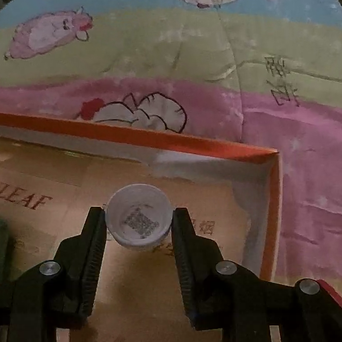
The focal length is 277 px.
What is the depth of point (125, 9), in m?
0.296
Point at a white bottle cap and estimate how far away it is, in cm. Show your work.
Location: (139, 221)
Edges: (133, 249), (143, 183)
Size in the image = sqrt((143 - 133)^2 + (249 - 183)^2) = 67 px
Actual size: about 3.0 cm
Distance from the camera = focal length * actual size / size in the image = 277 * 3.0 / 67 = 12.4 cm
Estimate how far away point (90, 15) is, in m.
0.306
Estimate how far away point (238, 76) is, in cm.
20.5
